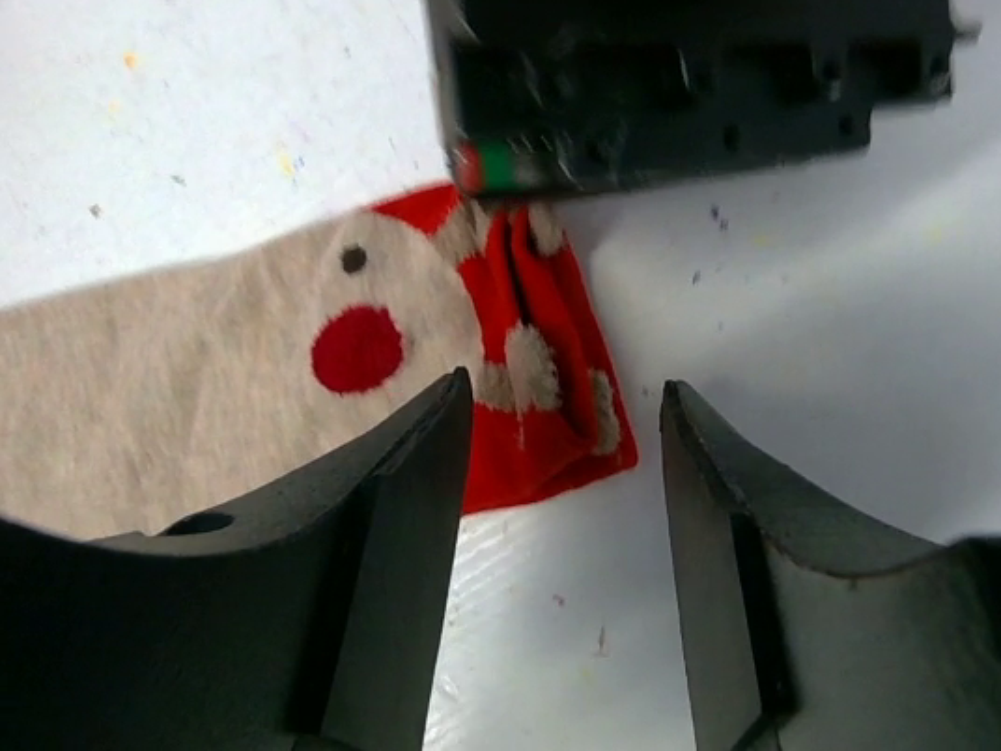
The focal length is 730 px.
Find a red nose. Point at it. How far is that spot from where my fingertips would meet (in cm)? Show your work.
Where the fingertips would meet: at (565, 394), depth ~ 14.9 cm
Red nose: at (359, 344), depth ~ 18.9 cm
Ahead = object depth - fingertip depth = 18.9 - 14.9 = 4.0 cm
Right of the fingertips ~ -5.5 cm
Down from the fingertips ~ -0.8 cm
Total distance = sqrt(ahead**2 + right**2 + down**2) = sqrt(4.0**2 + (-5.5)**2 + (-0.8)**2) = 6.8 cm
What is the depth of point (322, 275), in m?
0.19
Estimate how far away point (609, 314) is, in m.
0.18
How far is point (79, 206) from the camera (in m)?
0.20
